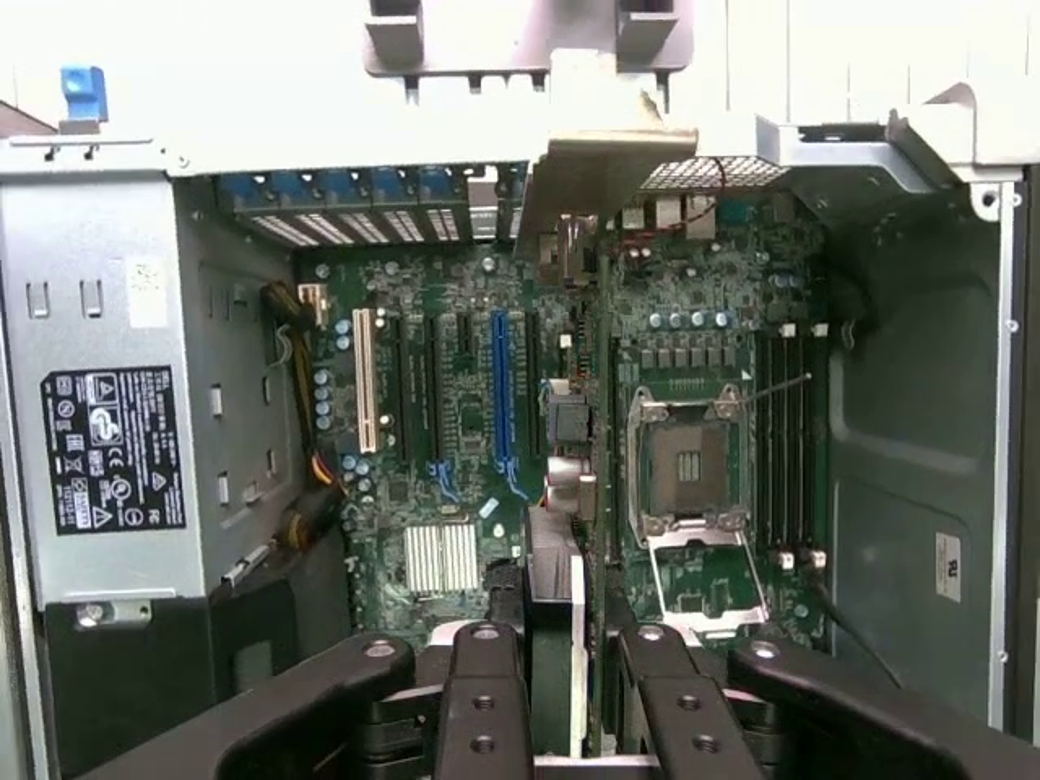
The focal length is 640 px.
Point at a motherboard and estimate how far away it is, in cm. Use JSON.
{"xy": [478, 382], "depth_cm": 39.7}
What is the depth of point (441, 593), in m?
0.40
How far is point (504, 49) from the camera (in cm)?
39.8
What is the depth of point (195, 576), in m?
0.25
